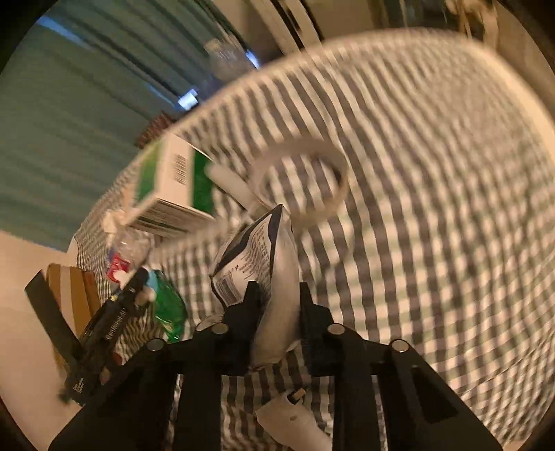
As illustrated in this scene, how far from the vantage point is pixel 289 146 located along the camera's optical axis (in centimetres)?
20.4

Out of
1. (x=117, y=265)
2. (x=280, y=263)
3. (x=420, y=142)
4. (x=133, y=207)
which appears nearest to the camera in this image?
(x=280, y=263)

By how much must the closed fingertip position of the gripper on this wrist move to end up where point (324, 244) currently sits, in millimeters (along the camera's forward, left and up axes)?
(42, -37, 27)

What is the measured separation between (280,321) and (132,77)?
215.0 cm

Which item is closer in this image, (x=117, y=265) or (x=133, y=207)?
(x=133, y=207)

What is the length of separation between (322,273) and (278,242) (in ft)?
0.231

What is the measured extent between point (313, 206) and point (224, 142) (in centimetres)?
12.9

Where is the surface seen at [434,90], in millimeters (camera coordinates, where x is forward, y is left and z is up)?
(146, -172, 156)

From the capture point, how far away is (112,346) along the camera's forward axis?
0.124 meters

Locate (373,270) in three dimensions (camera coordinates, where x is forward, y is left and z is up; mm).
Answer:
(151, -74, -29)

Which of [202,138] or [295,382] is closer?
[295,382]

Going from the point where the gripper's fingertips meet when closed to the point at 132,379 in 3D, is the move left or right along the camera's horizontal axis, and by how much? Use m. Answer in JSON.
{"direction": "left", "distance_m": 0.051}

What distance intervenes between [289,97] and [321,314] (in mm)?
213

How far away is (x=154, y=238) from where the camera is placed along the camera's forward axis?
0.276 metres

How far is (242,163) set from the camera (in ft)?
0.716

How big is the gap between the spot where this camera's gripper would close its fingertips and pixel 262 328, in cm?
4.1

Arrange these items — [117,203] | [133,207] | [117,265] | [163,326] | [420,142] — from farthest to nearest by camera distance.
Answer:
[117,203] > [117,265] > [163,326] > [133,207] > [420,142]

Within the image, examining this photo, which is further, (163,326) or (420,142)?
(163,326)

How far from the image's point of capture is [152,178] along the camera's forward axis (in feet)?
0.609

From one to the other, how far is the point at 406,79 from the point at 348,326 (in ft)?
0.859

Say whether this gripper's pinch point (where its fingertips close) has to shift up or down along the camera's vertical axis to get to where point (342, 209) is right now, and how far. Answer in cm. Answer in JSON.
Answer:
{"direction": "up", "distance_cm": 5.6}

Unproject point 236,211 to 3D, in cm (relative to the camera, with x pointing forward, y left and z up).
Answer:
(22.0, 4.3, 2.2)

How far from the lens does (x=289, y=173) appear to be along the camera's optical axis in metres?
0.202

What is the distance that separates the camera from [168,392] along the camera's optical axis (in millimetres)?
53

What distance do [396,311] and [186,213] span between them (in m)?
0.217

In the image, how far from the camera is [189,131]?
10.44 inches

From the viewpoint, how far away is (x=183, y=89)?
5.013 feet
